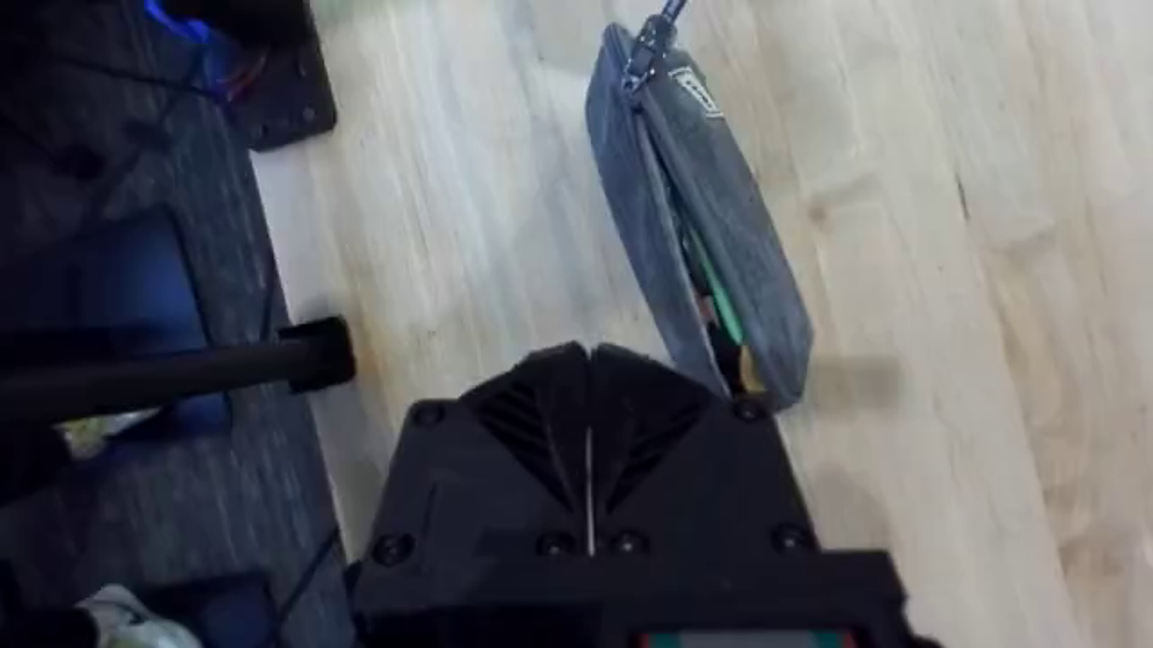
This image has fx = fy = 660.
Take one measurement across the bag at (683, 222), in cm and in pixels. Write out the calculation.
Real span ≈ 8.3 cm
Endpoints: (624, 246), (760, 192)
Span in pixels = √((760 - 624)² + (246 - 192)²) = 146 px
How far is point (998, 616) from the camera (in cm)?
40.0
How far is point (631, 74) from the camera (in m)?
0.336
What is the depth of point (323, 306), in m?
0.462
